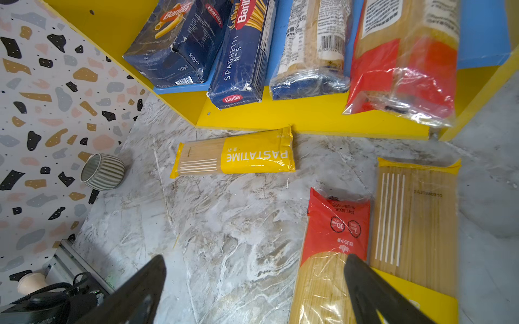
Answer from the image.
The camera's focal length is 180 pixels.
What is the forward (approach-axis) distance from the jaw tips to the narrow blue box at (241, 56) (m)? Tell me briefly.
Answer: 0.196 metres.
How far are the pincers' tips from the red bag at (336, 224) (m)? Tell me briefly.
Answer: 0.193 metres, roughly.
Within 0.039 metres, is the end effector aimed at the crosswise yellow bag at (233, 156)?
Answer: no
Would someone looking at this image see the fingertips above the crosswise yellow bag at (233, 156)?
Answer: No.
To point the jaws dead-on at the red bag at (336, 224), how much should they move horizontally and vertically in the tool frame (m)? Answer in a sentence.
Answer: To center the red bag at (336, 224) on the tool axis, the gripper moves 0.114 metres right and 0.098 metres down.
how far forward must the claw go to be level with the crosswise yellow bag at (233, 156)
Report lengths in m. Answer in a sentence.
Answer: The crosswise yellow bag at (233, 156) is 0.273 metres ahead.
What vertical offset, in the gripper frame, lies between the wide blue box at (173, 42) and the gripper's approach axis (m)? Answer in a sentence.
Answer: That's 0.111 metres up, gripper frame.
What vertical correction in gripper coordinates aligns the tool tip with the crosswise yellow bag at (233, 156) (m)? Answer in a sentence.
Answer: The up/down move of the end effector in its own frame that lines it up with the crosswise yellow bag at (233, 156) is 0.072 metres down.
